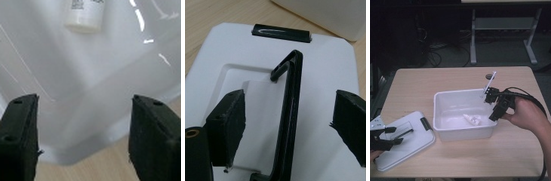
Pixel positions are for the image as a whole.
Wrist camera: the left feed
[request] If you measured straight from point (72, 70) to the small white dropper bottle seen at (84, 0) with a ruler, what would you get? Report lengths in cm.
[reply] 6.2 centimeters
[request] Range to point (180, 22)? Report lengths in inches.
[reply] 10.6 inches
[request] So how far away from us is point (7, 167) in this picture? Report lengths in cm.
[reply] 7.3 centimeters
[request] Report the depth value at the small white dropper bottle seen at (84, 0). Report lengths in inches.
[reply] 8.9 inches
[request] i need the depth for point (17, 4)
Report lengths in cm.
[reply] 24.4 centimeters
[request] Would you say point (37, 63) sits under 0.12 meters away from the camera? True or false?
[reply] false
